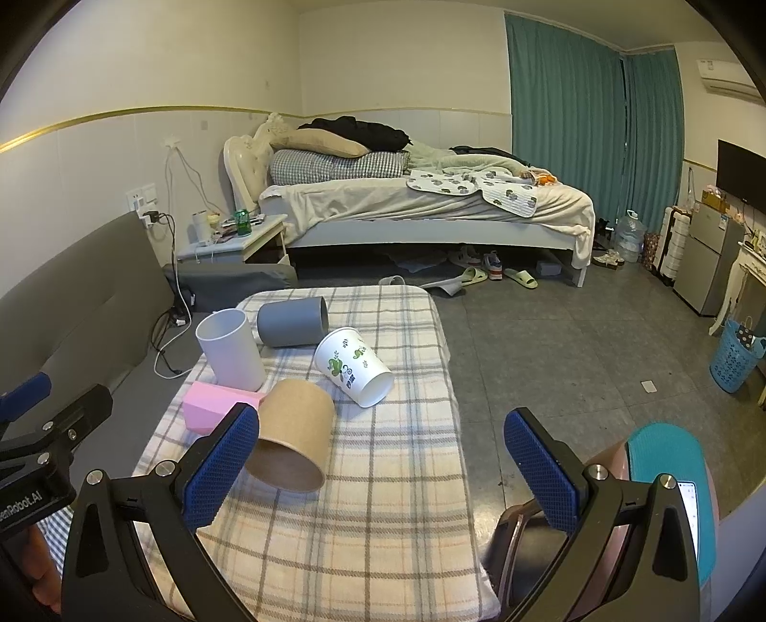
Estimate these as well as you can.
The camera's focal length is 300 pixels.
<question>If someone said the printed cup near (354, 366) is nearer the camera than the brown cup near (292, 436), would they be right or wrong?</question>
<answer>Wrong</answer>
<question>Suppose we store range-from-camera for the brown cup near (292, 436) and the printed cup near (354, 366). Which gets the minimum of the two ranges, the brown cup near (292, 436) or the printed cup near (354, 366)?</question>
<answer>The brown cup</answer>
